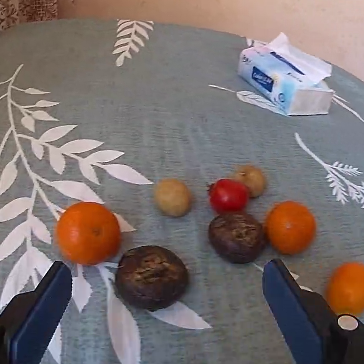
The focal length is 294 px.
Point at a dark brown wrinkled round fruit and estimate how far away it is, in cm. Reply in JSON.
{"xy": [151, 277], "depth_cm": 15.4}
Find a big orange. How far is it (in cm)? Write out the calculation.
Pixel: (88, 233)
Opposite edges: (77, 203), (97, 264)
Apparent size = sqrt((97 - 77)**2 + (264 - 203)**2) = 64 px
Real size ~ 3.8 cm
Depth = focal length * real size / apparent size = 294 * 3.8 / 64 = 17.5 cm
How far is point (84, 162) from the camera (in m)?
0.240
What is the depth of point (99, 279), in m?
0.170
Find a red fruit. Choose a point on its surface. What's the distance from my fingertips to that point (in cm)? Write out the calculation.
Where the fingertips would meet: pixel (166, 261), depth ~ 13.1 cm
Red fruit: pixel (228, 196), depth ~ 21.0 cm
Forward = object depth - fingertip depth = 21.0 - 13.1 = 7.9 cm
Right of the fingertips ~ 4.5 cm
Down from the fingertips ~ -2.7 cm
Straight-line distance = sqrt(forward**2 + right**2 + down**2) = sqrt(7.9**2 + 4.5**2 + (-2.7)**2) = 9.5 cm
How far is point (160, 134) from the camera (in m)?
0.281
